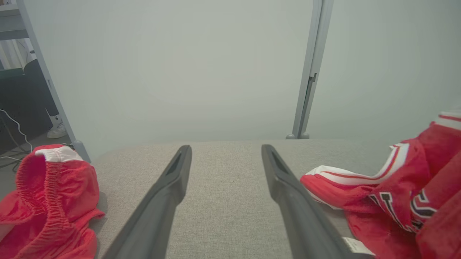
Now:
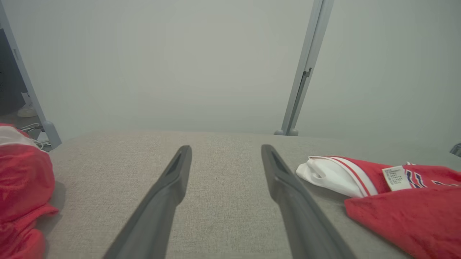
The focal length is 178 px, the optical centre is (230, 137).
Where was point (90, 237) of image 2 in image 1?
hidden
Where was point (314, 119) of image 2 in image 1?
[324, 122]
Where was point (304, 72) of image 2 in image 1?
[310, 77]
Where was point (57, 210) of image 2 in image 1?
[103, 214]
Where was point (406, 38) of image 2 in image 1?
[408, 35]
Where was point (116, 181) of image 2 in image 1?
[147, 188]
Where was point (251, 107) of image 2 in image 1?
[261, 114]
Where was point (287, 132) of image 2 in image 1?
[298, 136]
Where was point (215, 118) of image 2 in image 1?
[228, 128]
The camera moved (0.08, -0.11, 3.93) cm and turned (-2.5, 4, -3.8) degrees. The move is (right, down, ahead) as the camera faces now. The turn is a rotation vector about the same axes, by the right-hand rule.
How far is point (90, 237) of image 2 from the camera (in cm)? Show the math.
Same point in image 1: hidden, so can't triangulate
Depth ≈ 19.5 cm
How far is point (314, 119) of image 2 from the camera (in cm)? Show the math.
Same point in image 1: (324, 122)
Lens distortion: small
With the camera's turn undone = (324, 122) rotated by (2.5, -4, 3.8) degrees = (310, 120)
Disparity in x = 310 − 314 = -4 px, too small to triangulate
Depth ≈ 78.6 cm
